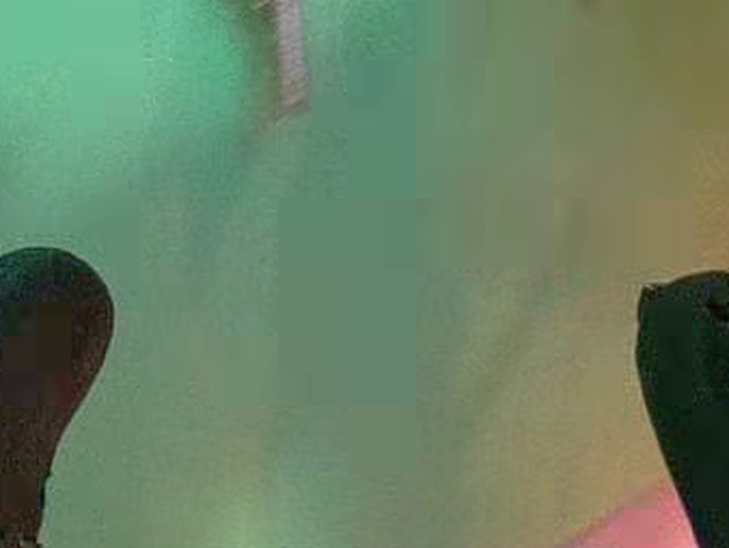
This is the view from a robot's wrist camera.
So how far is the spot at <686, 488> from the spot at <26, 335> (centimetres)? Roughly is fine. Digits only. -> 6
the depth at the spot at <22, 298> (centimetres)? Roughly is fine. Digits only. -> 8
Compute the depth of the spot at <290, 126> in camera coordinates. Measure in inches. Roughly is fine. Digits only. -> 7
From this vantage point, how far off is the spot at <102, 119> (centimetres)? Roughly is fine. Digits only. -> 16
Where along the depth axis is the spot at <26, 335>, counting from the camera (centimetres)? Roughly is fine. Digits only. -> 8
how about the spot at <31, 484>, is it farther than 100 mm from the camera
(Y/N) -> N
